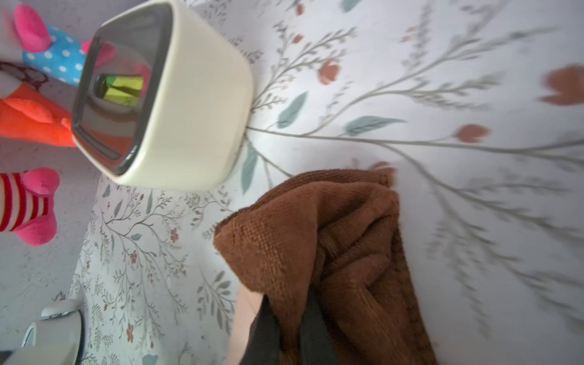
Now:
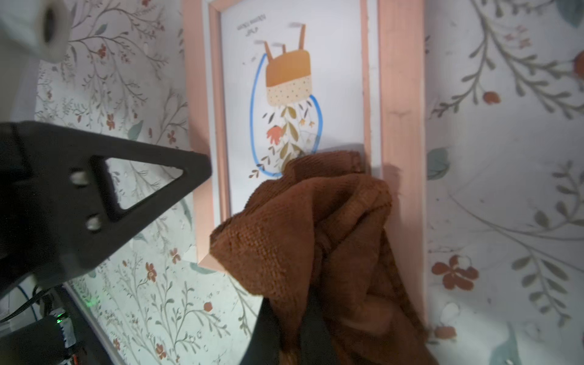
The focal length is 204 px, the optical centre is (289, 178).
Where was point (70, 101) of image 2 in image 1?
[99, 285]
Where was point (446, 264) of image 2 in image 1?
out of view
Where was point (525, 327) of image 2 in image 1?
out of view
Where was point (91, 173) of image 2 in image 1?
moved
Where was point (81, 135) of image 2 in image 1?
moved
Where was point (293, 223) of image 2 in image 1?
moved
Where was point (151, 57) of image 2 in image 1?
[172, 296]
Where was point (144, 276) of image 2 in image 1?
out of view
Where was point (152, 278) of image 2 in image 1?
out of view
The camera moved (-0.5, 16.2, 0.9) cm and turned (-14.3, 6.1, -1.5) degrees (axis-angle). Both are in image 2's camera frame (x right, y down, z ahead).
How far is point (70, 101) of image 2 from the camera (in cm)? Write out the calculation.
Same point in image 1: (99, 285)
Lens distortion: small, but non-square pixels can throw off triangulation
Estimated depth ≈ 27.9 cm
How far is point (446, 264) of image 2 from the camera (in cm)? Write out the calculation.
Same point in image 1: out of view, so can't triangulate
Estimated depth ≈ 10.1 cm
